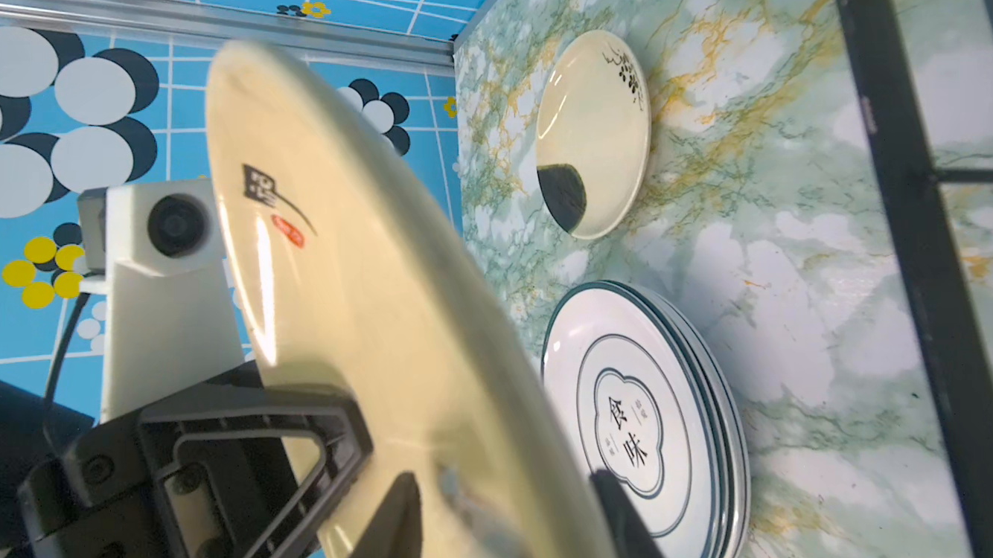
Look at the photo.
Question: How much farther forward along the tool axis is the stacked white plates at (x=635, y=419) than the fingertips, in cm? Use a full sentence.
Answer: The fingertips would draw level with the stacked white plates at (x=635, y=419) after a forward move of 16.1 centimeters.

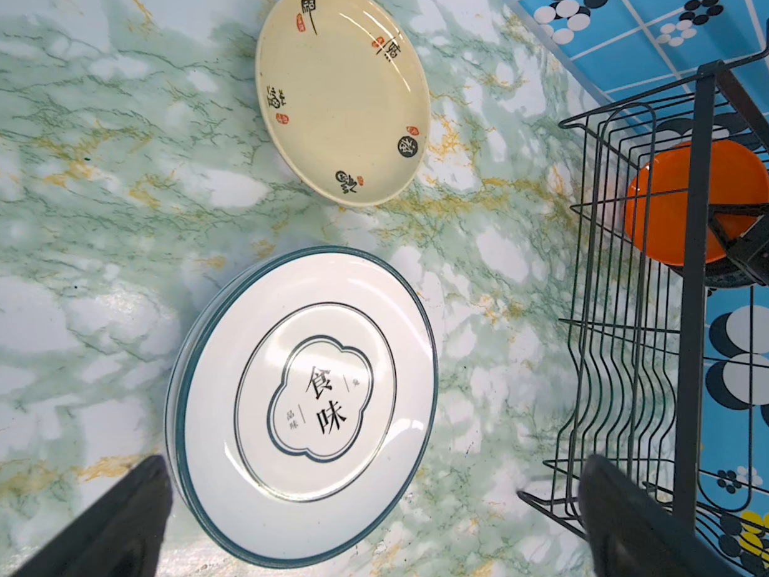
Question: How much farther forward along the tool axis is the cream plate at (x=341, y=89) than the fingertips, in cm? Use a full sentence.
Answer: The fingertips would draw level with the cream plate at (x=341, y=89) after a forward move of 27.7 centimeters.

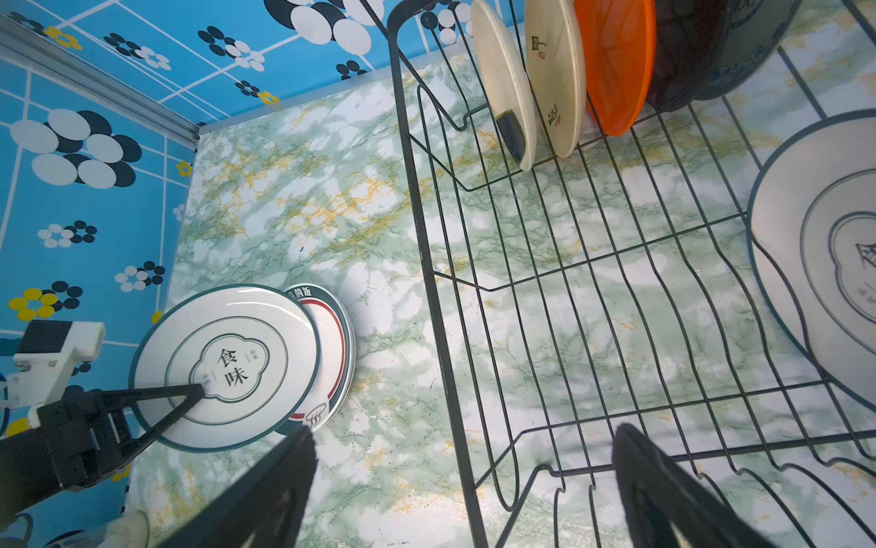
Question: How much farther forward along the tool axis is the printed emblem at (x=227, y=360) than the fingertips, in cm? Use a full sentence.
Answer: The fingertips would draw level with the printed emblem at (x=227, y=360) after a forward move of 22.9 centimeters.

